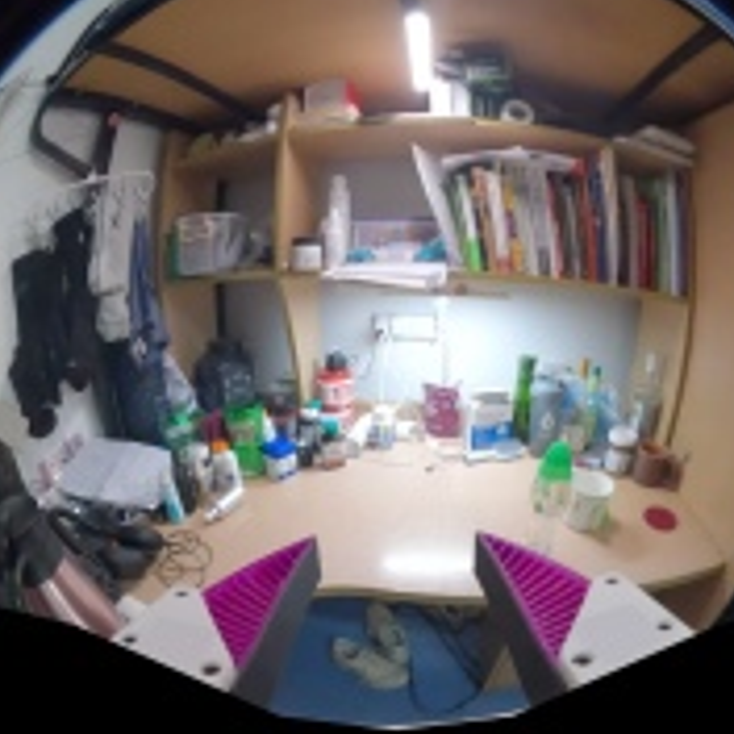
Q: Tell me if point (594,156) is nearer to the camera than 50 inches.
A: Yes.
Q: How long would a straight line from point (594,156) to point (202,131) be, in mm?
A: The distance of point (594,156) from point (202,131) is about 1036 millimeters.
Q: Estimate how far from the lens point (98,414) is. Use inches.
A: Looking through the camera, point (98,414) is about 28.7 inches away.
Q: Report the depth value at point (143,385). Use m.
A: Point (143,385) sits 0.770 meters from the camera.
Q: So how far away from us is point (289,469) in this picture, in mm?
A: The camera sees point (289,469) at a depth of 820 millimeters.
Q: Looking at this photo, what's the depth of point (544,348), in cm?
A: Point (544,348) has a depth from the camera of 108.2 centimeters.
